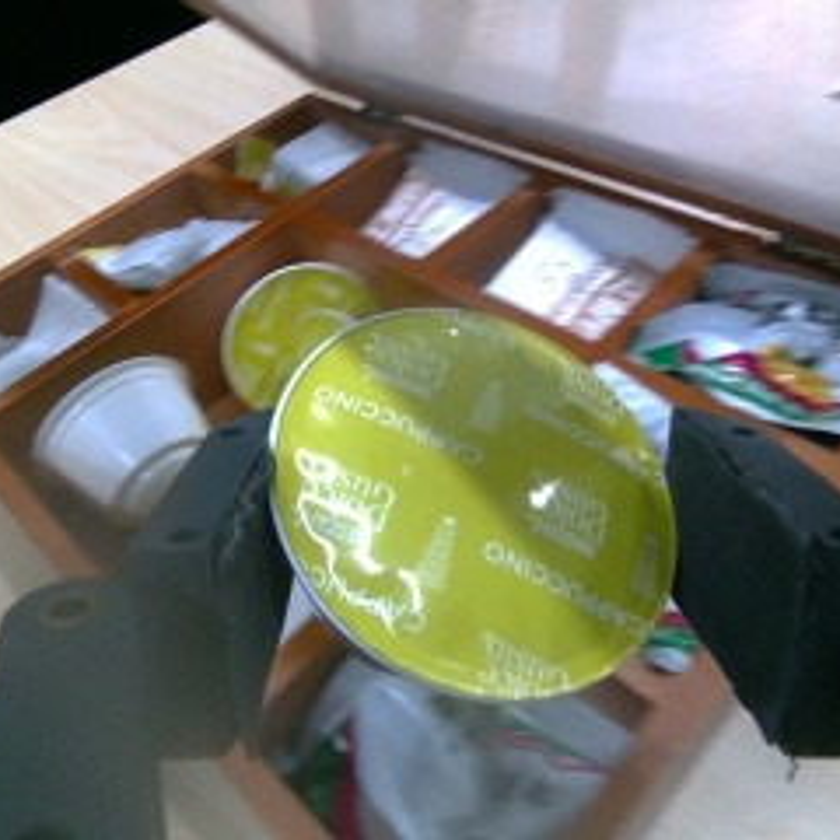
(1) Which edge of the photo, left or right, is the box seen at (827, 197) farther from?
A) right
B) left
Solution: B
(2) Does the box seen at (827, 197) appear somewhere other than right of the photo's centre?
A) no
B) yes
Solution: A
